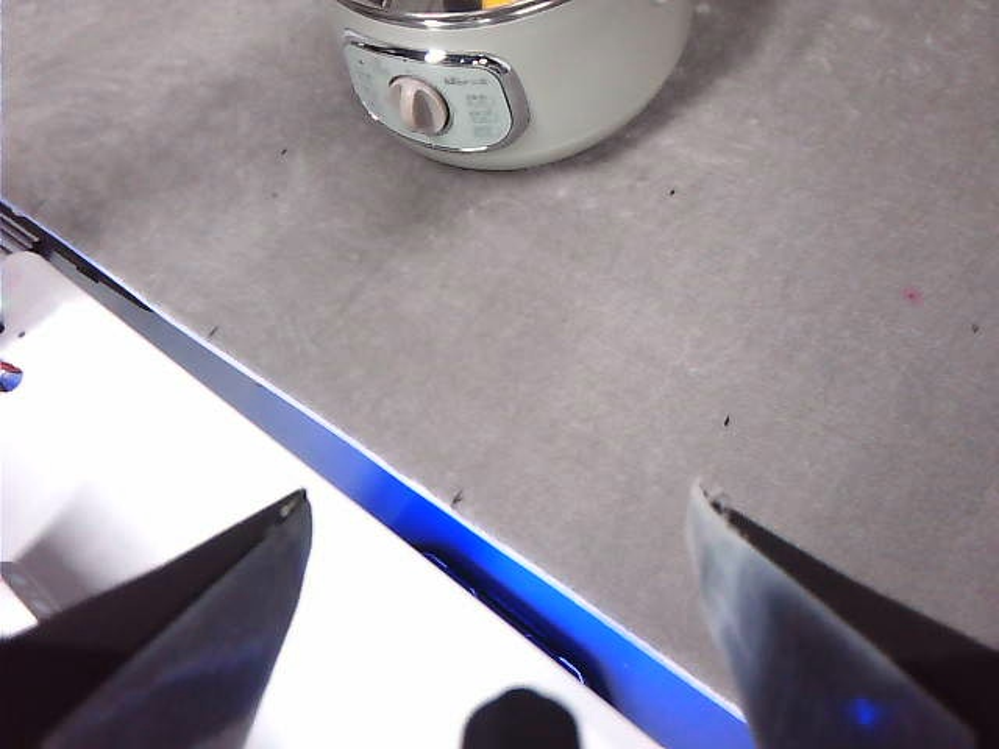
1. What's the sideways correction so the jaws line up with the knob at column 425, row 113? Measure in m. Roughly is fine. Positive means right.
-0.05
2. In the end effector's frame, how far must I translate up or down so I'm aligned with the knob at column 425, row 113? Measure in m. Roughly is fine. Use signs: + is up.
0.06
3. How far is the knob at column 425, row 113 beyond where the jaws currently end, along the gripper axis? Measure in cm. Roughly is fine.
33
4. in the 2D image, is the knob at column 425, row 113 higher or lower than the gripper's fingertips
higher
